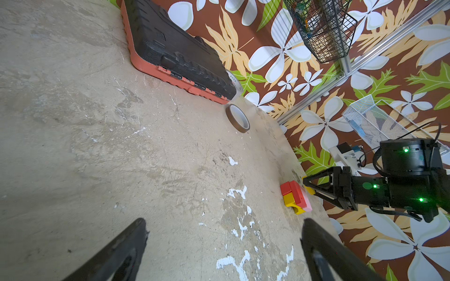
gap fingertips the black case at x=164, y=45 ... 0.302 m
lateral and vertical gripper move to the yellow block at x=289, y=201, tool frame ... Right by 0.178 m, down by 0.239 m
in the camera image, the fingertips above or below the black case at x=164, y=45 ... Below
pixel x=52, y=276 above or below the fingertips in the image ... Below
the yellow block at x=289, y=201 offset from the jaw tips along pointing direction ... 0.241 m
